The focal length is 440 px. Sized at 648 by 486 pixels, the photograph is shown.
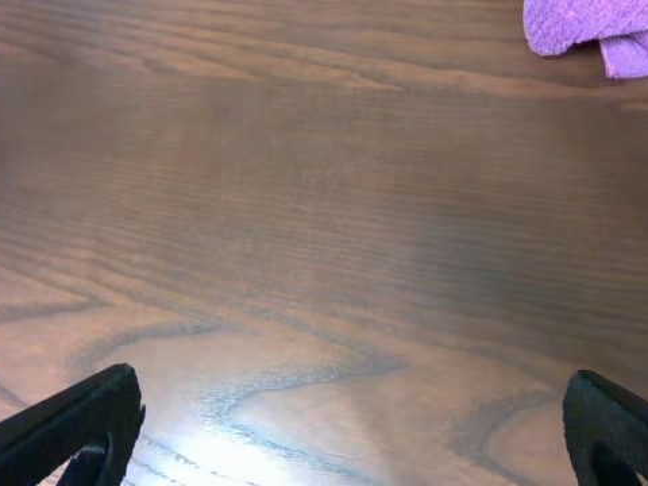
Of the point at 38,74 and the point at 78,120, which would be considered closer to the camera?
the point at 78,120

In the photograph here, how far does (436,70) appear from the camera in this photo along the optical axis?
11.72 inches

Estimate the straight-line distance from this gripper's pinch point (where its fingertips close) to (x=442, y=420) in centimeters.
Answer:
16.0

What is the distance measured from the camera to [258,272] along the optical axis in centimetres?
27.7

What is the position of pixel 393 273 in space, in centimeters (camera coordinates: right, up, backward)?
(4.2, -1.8, -26.0)

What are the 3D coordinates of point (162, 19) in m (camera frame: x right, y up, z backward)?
(-0.131, 0.183, -0.362)

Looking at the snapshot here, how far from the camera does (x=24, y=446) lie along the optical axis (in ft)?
0.226

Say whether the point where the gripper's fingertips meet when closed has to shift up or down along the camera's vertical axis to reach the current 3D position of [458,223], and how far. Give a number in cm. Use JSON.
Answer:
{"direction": "up", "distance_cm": 4.6}

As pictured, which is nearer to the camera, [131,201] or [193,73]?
[131,201]

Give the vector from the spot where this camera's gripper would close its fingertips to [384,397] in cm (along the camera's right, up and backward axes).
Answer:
(2.8, -5.1, -14.5)

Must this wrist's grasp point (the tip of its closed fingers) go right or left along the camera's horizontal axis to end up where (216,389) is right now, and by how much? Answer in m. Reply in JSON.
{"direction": "left", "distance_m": 0.067}

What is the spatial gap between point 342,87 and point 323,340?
176 millimetres

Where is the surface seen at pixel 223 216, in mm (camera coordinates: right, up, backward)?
(-66, 17, -294)

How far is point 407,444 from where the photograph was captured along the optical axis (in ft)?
0.755

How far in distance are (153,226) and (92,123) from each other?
10.8cm

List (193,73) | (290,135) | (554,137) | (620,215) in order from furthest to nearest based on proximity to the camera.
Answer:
(193,73) → (290,135) → (554,137) → (620,215)

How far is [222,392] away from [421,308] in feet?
0.413

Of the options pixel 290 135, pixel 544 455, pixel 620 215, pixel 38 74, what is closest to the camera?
pixel 544 455

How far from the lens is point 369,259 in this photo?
265 millimetres

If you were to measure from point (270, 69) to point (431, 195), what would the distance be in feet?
0.507

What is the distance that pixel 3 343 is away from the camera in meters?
0.296

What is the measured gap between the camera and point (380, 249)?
26.6 centimetres

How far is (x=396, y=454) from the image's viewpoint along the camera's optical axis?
23.0 centimetres

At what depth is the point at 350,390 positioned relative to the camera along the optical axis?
0.802 feet

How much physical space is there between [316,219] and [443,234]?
0.261 feet

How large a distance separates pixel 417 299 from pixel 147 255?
0.178 m
